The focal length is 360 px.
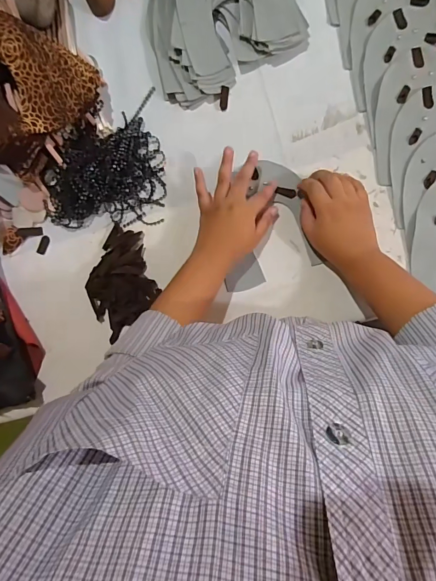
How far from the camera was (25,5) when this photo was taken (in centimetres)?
46.2

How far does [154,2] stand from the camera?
48.7cm

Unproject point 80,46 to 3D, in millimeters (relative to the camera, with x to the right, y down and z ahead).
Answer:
(-199, -354, 516)

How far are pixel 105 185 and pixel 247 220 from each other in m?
0.21

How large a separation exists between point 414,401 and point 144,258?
1.250ft

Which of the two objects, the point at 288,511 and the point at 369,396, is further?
the point at 369,396

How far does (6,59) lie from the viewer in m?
0.44

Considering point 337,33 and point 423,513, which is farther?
point 337,33

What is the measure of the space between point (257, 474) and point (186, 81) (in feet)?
1.61

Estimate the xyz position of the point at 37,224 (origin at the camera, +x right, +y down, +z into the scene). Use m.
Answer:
(-0.263, -0.097, 0.518)

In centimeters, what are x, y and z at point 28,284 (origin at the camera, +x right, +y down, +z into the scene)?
(-27.9, -0.8, 52.3)

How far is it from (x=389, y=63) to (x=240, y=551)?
55.3 cm

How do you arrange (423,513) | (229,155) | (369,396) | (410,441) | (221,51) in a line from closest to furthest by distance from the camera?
(423,513) → (410,441) → (369,396) → (229,155) → (221,51)

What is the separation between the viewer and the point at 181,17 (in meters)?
0.47

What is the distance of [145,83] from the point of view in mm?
520

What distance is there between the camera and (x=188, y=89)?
0.48 meters

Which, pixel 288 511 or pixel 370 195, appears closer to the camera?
pixel 288 511

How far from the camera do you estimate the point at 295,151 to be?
47.8 centimetres

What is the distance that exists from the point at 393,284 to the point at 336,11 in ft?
1.23

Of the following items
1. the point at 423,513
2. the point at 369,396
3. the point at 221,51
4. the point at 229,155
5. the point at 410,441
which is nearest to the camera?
the point at 423,513

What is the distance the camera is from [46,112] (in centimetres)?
45.2

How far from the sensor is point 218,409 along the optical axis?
0.19 metres

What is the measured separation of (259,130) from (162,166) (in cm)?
14.2
